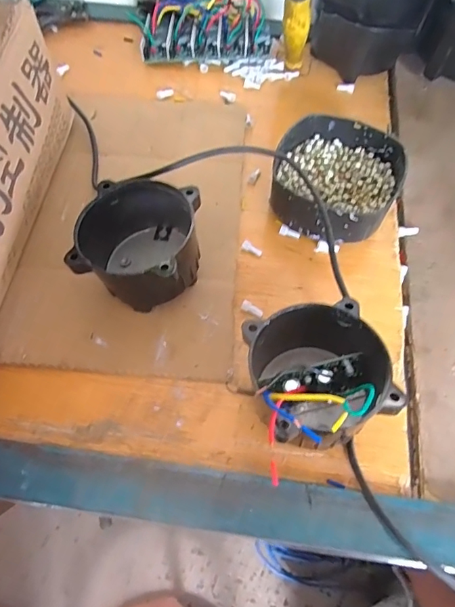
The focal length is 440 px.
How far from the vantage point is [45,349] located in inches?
14.60

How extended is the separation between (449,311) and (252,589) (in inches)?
32.33

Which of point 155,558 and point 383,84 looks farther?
point 155,558

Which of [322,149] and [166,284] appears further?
[322,149]

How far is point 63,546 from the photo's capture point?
0.967 meters

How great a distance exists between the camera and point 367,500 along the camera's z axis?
1.036 feet

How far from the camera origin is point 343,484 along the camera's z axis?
329mm

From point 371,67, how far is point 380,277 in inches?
11.61

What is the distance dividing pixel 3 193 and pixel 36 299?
9.3 centimetres

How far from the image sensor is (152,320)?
381 mm

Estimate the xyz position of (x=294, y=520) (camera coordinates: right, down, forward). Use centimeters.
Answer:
(4.7, 15.3, 31.2)

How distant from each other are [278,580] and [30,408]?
83.5 centimetres

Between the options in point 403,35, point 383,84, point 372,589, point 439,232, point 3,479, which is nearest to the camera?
point 3,479

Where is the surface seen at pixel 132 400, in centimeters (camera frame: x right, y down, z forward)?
(-7.7, 7.8, 35.6)

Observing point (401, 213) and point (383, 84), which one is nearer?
point (401, 213)

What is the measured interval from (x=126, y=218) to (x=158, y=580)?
86.6cm

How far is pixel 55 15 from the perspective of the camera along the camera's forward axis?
2.000 feet

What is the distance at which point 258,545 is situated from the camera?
3.178ft

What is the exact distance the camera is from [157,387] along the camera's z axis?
359 millimetres

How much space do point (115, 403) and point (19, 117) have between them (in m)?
0.253

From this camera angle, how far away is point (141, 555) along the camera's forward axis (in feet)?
3.167

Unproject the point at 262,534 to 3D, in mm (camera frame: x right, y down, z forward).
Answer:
(24, 161, 309)

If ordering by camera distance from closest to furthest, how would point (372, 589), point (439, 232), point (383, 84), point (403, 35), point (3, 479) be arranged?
point (3, 479), point (439, 232), point (403, 35), point (383, 84), point (372, 589)
